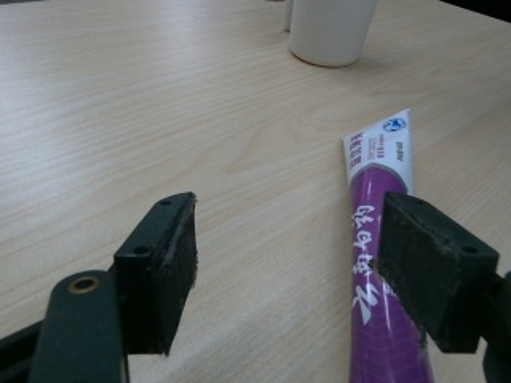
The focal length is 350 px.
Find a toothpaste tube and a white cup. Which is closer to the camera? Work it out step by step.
Toothpaste tube: at (388, 358), depth ≈ 10.5 cm
White cup: at (329, 21), depth ≈ 29.0 cm
Compare the depths: 10.5 < 29.0
Closer: toothpaste tube
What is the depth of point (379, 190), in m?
0.155
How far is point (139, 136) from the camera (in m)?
0.218
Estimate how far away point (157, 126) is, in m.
0.227
